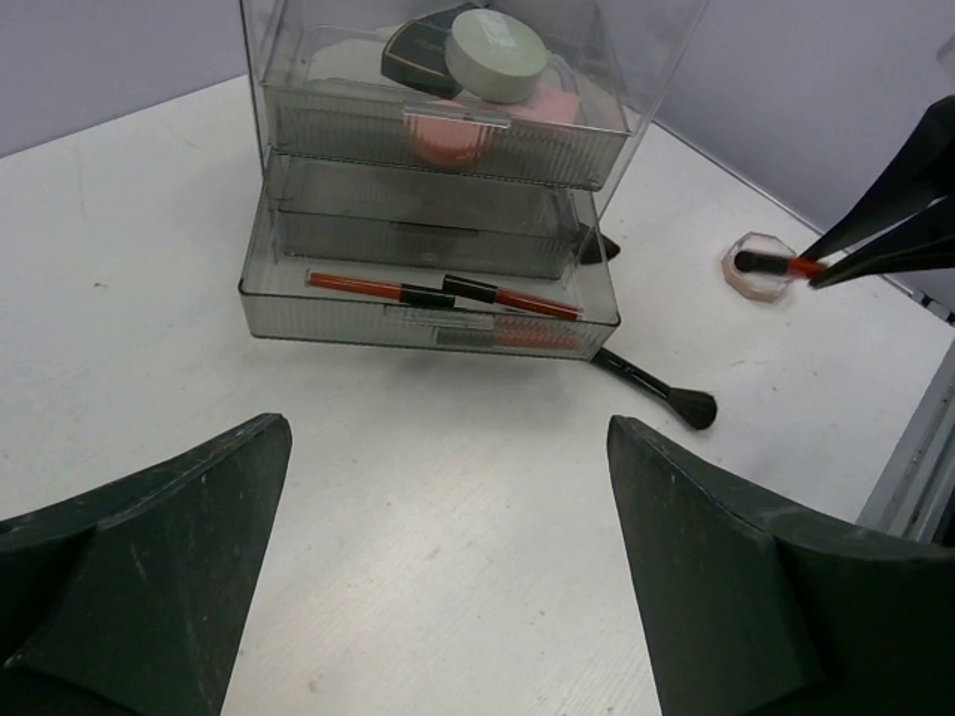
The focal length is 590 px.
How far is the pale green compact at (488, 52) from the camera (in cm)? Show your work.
Physical size ≈ 7.1 cm
Opposite edges: (451, 31), (537, 80)
Size in pixels = √((537 − 451)² + (80 − 31)²) = 99 px
Depth = focal length × physical size ÷ size in pixels = 590 × 7.1 ÷ 99 = 42.3 cm
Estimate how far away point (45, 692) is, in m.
0.071
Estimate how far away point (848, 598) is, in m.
0.054
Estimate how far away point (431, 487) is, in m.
0.405
